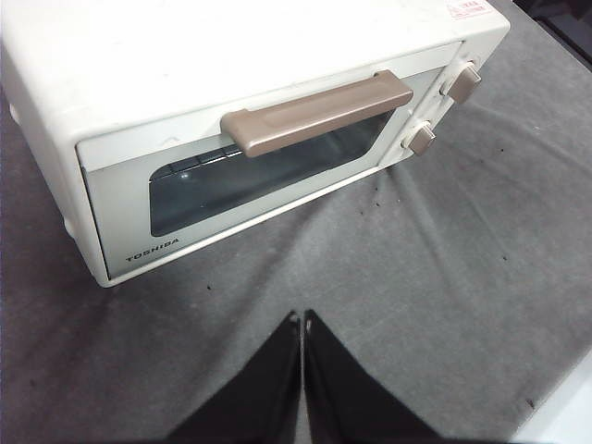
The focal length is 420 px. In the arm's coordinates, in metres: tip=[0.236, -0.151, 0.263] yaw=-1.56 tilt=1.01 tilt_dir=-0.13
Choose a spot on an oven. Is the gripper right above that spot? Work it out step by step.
Oven: pixel (230, 55)
Where the gripper would land: (231, 442)
Offset right in the picture ~ -0.036 m
Offset up in the picture ~ 0.159 m
Picture right, in the arm's axes = (cos(yaw), sin(yaw)) = (cos(-1.56), sin(-1.56)) = (0.011, -1.000)
Picture up, in the arm's axes = (-sin(yaw), cos(yaw)) = (1.000, 0.011)
Move = offset right * picture right + offset up * picture up = -0.036 * (0.011, -1.000) + 0.159 * (1.000, 0.011) = (0.159, 0.038) m
Goal = tip + move = (0.236, -0.151) + (0.159, 0.038) = (0.395, -0.113) m
Distance to move = sqrt(0.159**2 + 0.038**2) = 0.163 m
Lined up (within 0.02 m)? 0.163 >= 0.02, so no
